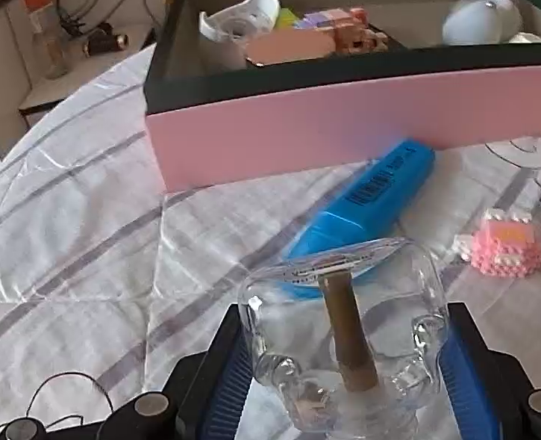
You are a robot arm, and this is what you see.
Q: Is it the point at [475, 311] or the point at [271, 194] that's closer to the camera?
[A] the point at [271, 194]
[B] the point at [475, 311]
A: B
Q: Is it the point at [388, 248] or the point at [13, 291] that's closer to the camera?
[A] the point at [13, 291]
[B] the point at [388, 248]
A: B
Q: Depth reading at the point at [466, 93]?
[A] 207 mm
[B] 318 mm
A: A
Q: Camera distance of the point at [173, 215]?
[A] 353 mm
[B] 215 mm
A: B
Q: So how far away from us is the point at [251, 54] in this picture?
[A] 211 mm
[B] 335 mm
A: A
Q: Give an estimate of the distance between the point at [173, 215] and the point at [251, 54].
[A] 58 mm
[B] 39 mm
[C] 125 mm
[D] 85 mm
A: D
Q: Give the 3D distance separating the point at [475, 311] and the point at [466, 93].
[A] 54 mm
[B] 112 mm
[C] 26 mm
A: B
